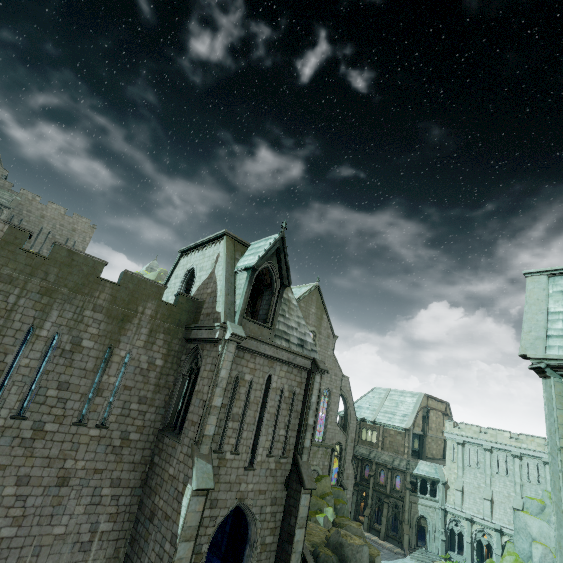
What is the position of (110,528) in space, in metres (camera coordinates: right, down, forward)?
(-7.62, 11.00, 14.36)

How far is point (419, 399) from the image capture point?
170 feet

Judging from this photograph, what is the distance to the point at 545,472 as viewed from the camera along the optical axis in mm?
37908

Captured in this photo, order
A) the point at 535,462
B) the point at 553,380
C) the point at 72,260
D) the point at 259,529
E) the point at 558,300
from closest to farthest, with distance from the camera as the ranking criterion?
the point at 553,380, the point at 558,300, the point at 72,260, the point at 259,529, the point at 535,462

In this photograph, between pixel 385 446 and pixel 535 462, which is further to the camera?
pixel 385 446

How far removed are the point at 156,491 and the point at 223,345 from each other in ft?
23.5

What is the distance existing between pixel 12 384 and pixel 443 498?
51427mm

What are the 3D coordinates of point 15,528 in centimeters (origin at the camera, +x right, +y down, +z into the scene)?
(-1014, 942, 1231)

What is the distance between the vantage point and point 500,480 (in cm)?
4057

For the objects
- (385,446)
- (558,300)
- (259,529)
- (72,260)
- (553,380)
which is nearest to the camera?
(553,380)

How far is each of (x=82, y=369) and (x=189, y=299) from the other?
20.5ft

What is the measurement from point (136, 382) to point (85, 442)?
124 inches

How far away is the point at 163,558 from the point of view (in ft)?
41.4

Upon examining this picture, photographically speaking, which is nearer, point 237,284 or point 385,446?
point 237,284

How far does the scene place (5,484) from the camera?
1240 cm

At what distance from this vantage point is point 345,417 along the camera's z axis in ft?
152

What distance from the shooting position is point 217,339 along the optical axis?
15677mm

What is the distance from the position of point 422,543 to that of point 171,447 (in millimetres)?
47224

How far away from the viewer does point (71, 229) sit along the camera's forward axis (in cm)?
4619

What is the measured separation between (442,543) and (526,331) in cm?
4450

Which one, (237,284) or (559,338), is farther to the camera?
(237,284)

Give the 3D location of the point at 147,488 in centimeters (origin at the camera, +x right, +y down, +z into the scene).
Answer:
(-639, 987, 1534)

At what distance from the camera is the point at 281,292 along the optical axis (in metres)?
18.8
